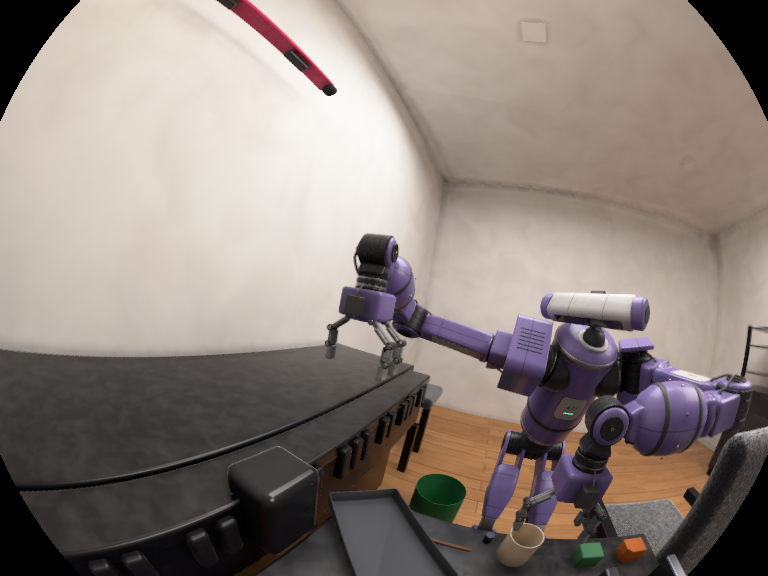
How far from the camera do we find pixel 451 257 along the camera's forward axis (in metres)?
3.131

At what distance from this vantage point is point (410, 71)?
1.446 meters

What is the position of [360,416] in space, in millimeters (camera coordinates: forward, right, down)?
(661, -68, 371)

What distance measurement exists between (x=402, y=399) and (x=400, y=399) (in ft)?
0.049

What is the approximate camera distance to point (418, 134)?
2.257 meters

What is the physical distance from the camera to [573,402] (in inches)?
20.66

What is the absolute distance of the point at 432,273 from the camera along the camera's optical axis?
321.5 cm

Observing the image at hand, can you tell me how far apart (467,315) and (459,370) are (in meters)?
0.693

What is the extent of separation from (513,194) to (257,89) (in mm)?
3103

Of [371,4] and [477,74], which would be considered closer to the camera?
[371,4]

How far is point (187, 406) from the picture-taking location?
419mm

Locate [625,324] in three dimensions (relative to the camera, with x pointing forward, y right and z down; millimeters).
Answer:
(379, 545, 82)

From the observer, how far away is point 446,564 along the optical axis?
23.3 centimetres

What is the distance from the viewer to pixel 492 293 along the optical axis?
9.395 ft

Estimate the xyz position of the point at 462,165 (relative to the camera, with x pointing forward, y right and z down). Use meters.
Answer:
(2.726, 0.957, -1.494)

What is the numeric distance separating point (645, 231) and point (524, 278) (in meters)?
2.009

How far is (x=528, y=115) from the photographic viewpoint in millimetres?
1564

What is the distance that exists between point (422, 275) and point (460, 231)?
32.02 inches

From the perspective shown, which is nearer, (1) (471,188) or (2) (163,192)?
(2) (163,192)

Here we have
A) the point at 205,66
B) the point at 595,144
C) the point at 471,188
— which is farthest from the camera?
the point at 471,188

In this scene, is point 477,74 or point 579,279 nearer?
point 477,74

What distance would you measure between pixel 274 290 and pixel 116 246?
2.312 ft

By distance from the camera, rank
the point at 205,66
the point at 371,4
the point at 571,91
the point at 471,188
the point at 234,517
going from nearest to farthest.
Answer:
the point at 234,517, the point at 205,66, the point at 371,4, the point at 571,91, the point at 471,188
